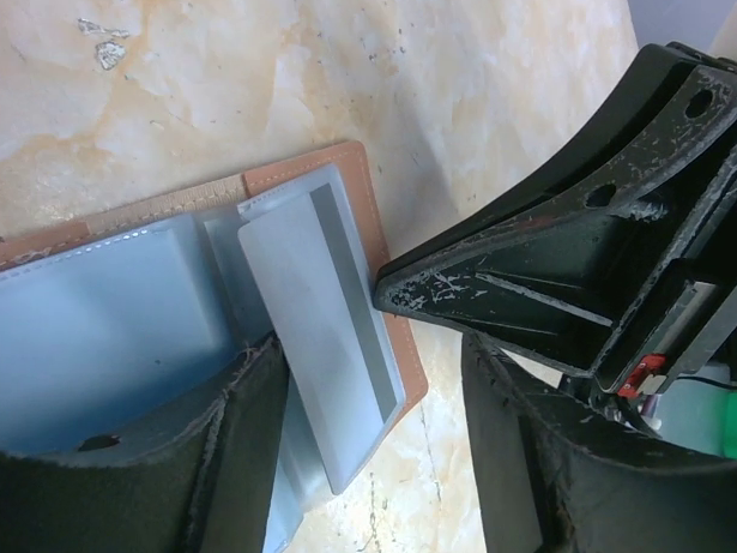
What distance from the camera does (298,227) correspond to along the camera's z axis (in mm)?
151

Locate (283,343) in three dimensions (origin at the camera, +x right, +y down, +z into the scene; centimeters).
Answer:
(-2.3, 1.8, 14.3)

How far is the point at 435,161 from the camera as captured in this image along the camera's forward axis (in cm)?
22.7

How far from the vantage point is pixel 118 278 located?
0.12m

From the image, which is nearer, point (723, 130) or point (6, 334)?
point (6, 334)

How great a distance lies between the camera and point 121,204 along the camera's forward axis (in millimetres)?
128

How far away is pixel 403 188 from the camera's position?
0.690 ft

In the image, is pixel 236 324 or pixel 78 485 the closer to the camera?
pixel 78 485

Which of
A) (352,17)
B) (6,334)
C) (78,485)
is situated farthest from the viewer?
(352,17)

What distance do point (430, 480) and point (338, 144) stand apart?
142 mm

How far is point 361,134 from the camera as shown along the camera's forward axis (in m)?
0.19

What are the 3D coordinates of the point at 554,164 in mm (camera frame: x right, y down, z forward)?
(62, -37, 172)

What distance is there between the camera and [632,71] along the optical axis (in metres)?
0.16

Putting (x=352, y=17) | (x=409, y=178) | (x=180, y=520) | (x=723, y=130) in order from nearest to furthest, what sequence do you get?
(x=180, y=520)
(x=723, y=130)
(x=352, y=17)
(x=409, y=178)

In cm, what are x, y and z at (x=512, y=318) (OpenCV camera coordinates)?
(5.1, 1.5, 18.3)

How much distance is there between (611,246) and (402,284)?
69 millimetres

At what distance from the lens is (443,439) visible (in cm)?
22.5

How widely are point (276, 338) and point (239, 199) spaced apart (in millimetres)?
44

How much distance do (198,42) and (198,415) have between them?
0.11 meters

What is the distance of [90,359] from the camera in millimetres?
115

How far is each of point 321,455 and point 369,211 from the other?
0.291ft

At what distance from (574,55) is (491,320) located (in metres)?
0.26

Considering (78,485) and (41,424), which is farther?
(41,424)
